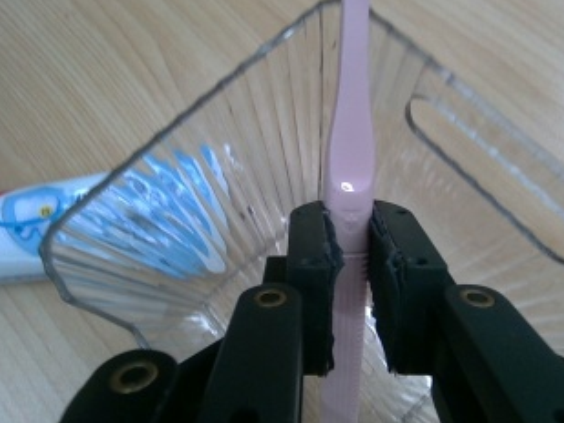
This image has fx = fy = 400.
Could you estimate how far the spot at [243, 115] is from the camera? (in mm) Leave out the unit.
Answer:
216
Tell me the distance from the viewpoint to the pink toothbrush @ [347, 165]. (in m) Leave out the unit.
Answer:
0.085
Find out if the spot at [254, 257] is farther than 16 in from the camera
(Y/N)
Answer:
N
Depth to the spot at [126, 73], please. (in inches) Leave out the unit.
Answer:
9.1
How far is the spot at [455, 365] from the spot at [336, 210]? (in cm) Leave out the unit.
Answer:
3.9
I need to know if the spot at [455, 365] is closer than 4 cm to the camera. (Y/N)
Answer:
N
